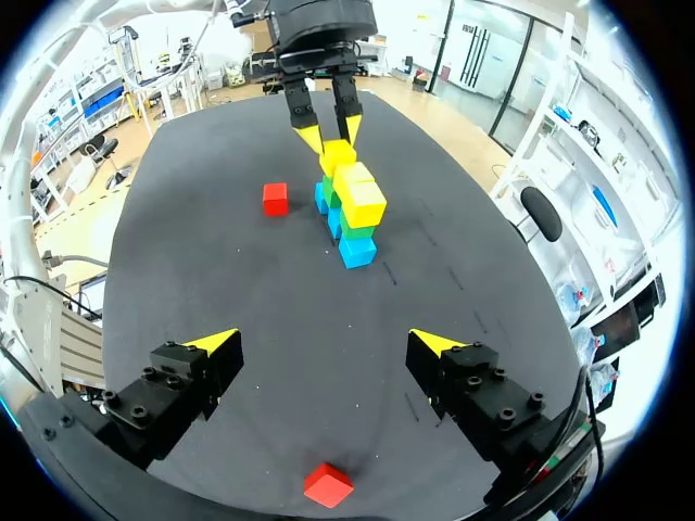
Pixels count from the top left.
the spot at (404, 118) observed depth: 50.9 centimeters
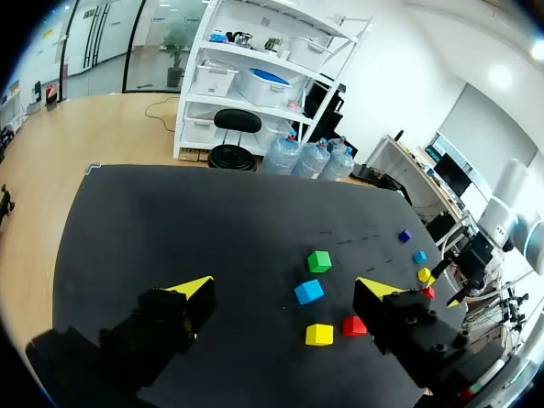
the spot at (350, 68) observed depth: 166.8 centimeters
